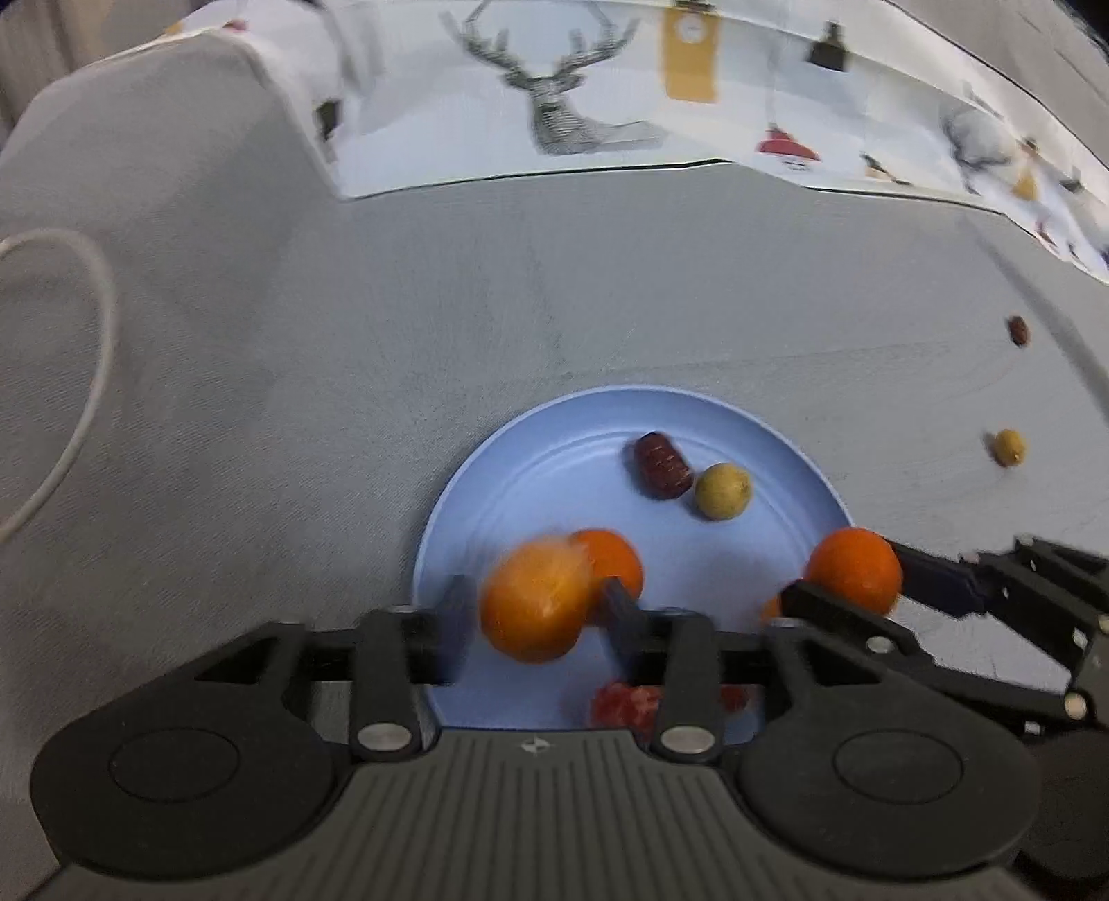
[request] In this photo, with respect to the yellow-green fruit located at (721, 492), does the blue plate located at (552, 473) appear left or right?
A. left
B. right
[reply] A
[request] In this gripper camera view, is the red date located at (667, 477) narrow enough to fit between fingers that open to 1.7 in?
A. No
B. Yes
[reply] B
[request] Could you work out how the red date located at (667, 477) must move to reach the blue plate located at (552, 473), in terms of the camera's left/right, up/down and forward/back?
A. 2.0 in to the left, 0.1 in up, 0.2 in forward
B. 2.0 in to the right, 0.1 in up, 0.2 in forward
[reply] A
